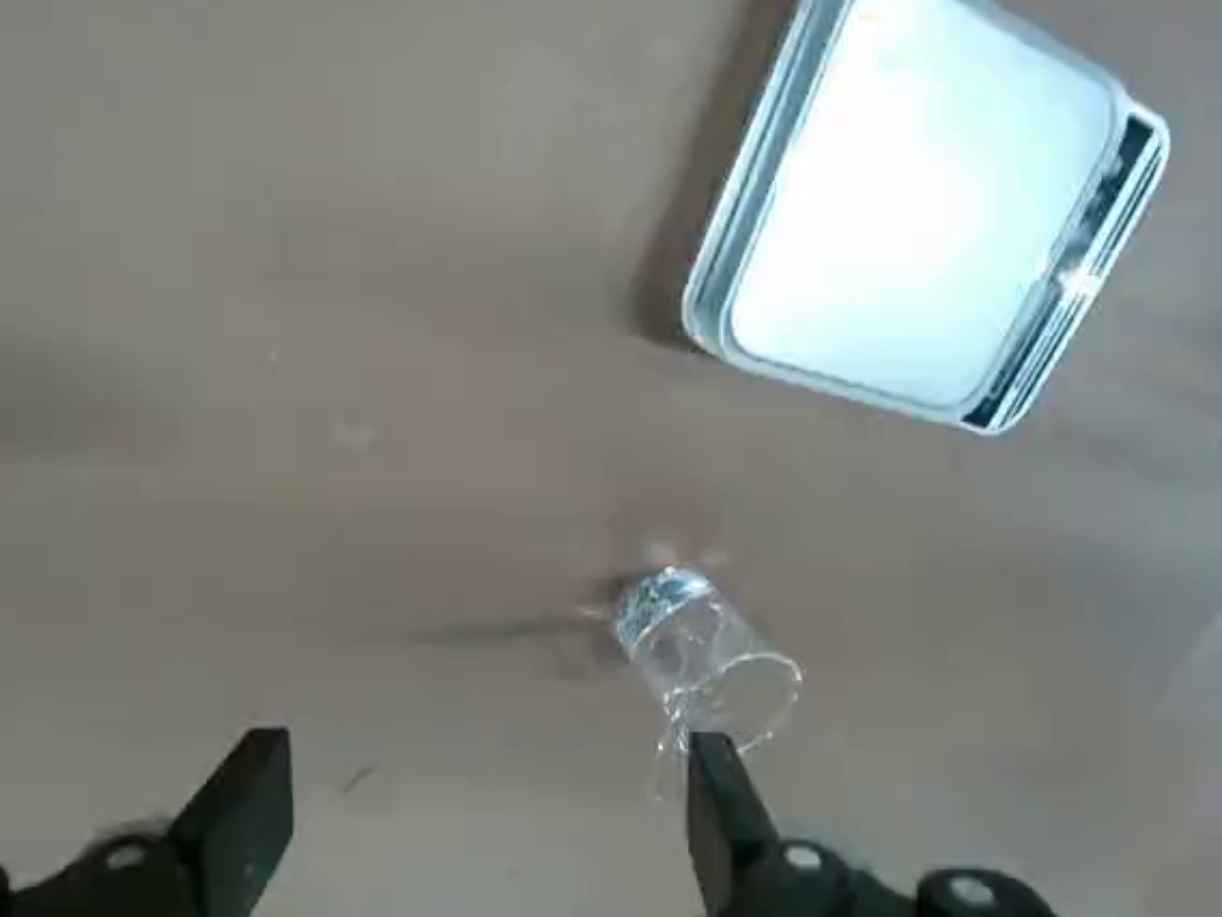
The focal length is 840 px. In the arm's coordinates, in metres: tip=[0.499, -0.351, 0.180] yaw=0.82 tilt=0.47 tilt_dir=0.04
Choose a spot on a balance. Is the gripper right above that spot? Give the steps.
Balance: at (928, 196)
Spot straight below the gripper: (353, 418)
Gap right in the picture ≈ 0.215 m
Gap up in the picture ≈ 0.073 m
Picture right, in the arm's axes = (cos(yaw), sin(yaw)) = (cos(0.82), sin(0.82)) = (0.682, 0.731)
Picture up, in the arm's axes = (-sin(yaw), cos(yaw)) = (-0.731, 0.682)
Move = gap right × picture right + gap up × picture up = 0.215 × (0.682, 0.731) + 0.073 × (-0.731, 0.682) = (0.093, 0.207) m
Goal = tip + move = (0.499, -0.351) + (0.093, 0.207) = (0.592, -0.144) m
Distance to move = √(0.093² + 0.207²) = 0.227 m
Lined up (within 0.02 m)? 0.227 ≥ 0.02, so no
